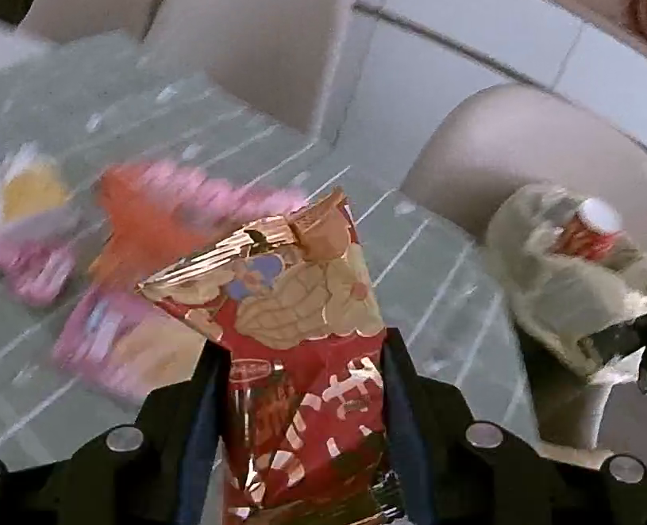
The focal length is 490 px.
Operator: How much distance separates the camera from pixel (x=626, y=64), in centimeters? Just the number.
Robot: 81.6
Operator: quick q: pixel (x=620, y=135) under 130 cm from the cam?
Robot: yes
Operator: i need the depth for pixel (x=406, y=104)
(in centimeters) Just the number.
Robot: 108.5
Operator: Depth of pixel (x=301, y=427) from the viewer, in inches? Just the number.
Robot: 4.0
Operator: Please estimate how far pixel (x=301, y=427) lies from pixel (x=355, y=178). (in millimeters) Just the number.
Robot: 400
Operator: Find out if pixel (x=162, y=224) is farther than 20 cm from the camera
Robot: yes
